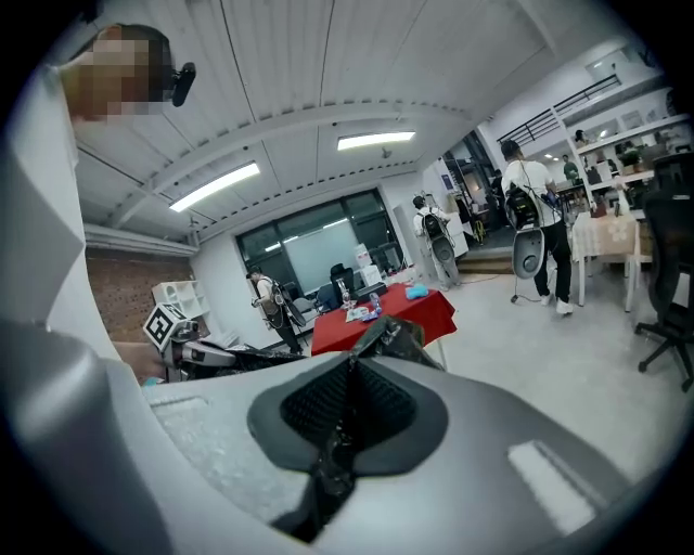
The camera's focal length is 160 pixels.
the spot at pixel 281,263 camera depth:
354.9 cm
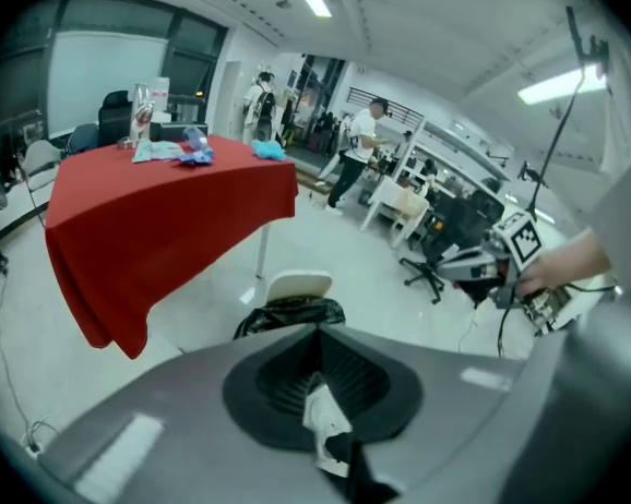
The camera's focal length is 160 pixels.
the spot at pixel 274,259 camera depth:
130.3 cm
